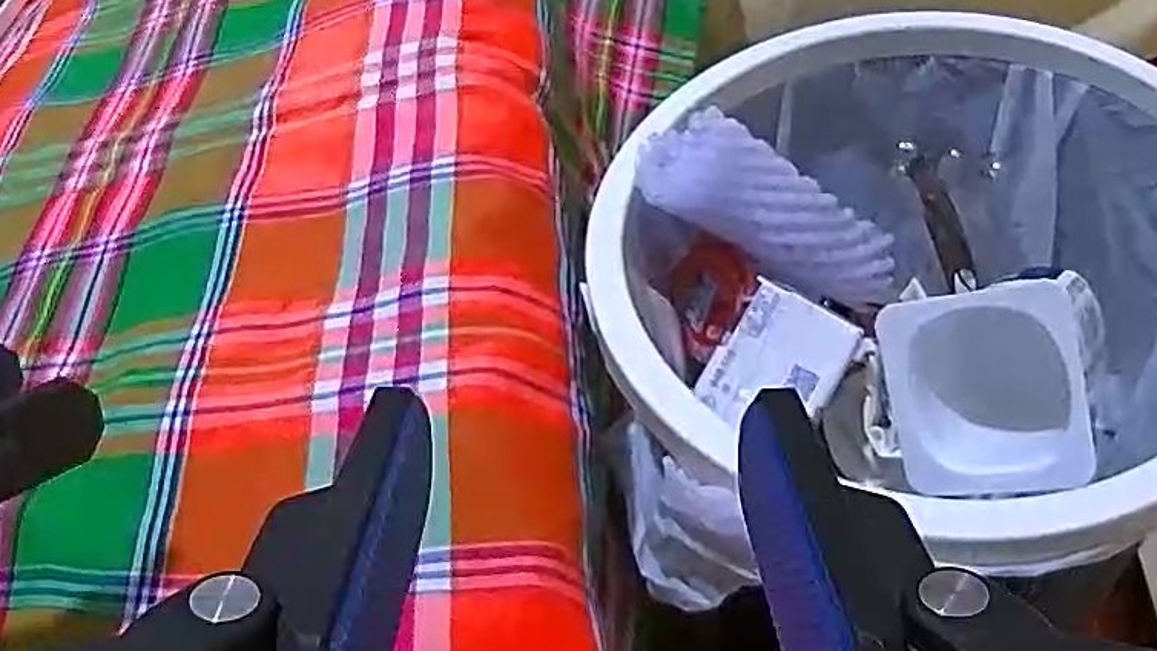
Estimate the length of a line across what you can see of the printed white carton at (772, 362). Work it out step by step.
Actual size: about 3.7 cm
Edges: (726, 337), (832, 395)
Size in pixels = sqrt((832 - 726)^2 + (395 - 337)^2) = 121 px
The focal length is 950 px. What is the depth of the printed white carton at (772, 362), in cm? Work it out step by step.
Distance from the camera = focal length * actual size / size in pixels = 950 * 3.7 / 121 = 29.0 cm
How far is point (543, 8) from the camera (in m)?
0.494
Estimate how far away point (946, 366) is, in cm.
26.0
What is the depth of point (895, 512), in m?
0.093
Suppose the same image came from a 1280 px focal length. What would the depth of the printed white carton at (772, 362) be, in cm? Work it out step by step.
Distance from the camera = focal length * actual size / size in pixels = 1280 * 3.7 / 121 = 39.1 cm
